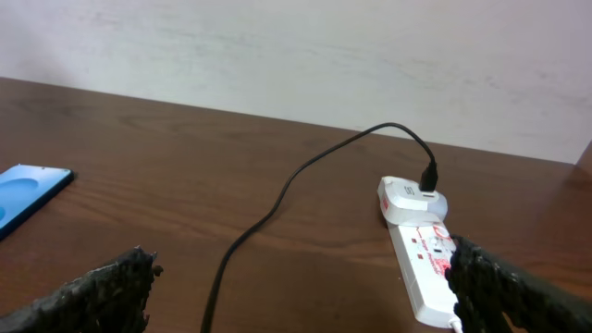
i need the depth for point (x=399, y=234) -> Maybe 33.2 centimetres.
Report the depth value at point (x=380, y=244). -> The camera is 34.3 centimetres from point (x=380, y=244).
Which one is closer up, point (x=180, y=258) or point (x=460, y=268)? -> Point (x=460, y=268).
